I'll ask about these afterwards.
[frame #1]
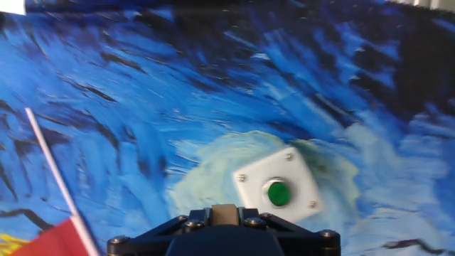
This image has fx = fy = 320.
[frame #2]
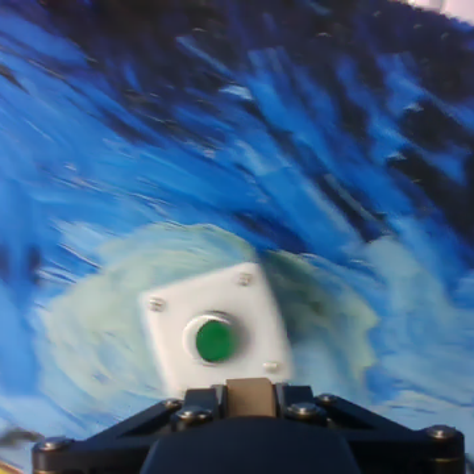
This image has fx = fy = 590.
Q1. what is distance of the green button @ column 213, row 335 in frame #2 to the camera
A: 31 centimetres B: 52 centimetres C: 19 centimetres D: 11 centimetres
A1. A

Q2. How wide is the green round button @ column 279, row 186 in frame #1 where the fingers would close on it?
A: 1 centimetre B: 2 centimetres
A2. B

